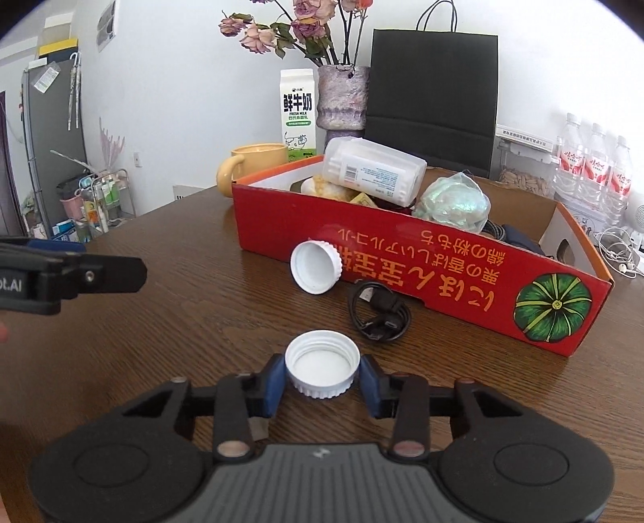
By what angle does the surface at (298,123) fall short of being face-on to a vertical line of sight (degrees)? 89 deg
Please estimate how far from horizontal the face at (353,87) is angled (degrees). 89 deg
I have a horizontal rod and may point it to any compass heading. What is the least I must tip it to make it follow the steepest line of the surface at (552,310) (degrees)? 89 deg
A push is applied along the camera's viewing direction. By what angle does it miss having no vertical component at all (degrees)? 29 deg
